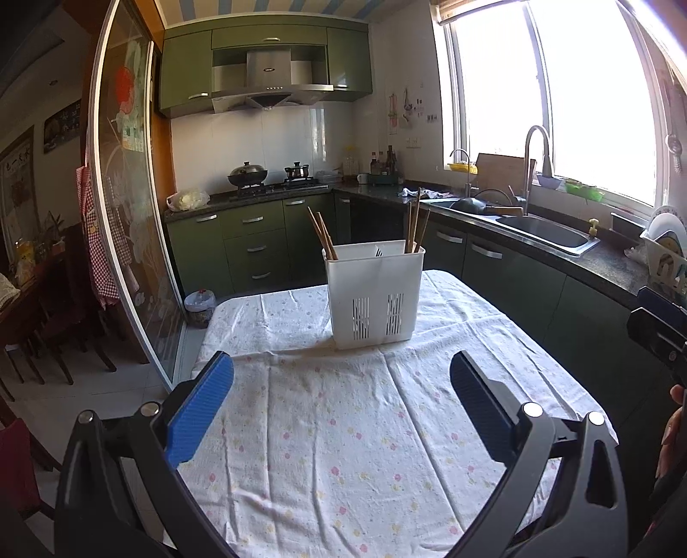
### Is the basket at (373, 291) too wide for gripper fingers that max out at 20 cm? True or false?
false

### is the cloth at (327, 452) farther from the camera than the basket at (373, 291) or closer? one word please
closer

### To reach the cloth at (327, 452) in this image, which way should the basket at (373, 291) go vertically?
down

